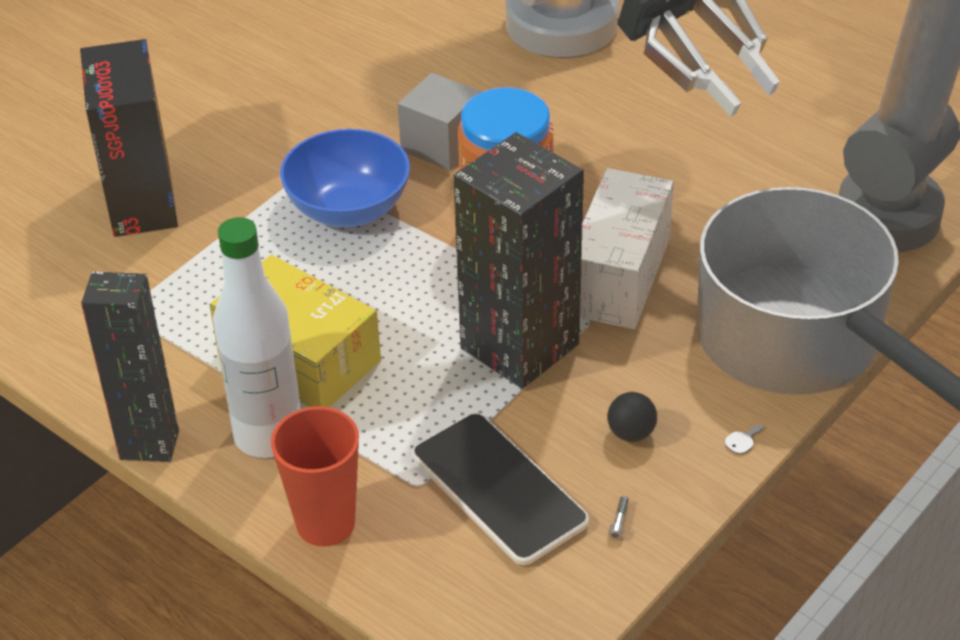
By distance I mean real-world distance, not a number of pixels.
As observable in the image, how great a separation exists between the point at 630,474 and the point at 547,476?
0.071 m

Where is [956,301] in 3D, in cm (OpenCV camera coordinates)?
(76.7, -3.0, 285.5)

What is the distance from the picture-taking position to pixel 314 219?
1.686 m

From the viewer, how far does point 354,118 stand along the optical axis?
1839mm

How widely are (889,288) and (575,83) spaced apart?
0.495m

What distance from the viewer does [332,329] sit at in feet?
4.993

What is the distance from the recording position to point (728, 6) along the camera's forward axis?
63.75 inches

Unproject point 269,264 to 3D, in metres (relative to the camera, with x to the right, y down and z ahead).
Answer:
(-0.188, -0.050, 1.583)

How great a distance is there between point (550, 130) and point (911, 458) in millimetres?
1214

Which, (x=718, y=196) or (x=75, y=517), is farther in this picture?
(x=75, y=517)

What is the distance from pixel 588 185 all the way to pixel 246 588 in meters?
0.980

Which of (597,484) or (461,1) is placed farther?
(461,1)

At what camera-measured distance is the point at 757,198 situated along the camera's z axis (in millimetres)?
1600

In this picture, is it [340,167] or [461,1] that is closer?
[340,167]

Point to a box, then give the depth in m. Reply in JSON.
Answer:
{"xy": [131, 365], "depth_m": 1.424}

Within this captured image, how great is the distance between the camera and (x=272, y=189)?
1760 millimetres

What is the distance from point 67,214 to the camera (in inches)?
68.48

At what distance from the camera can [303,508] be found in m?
1.400

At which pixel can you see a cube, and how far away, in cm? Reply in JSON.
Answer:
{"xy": [433, 120], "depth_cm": 174.3}
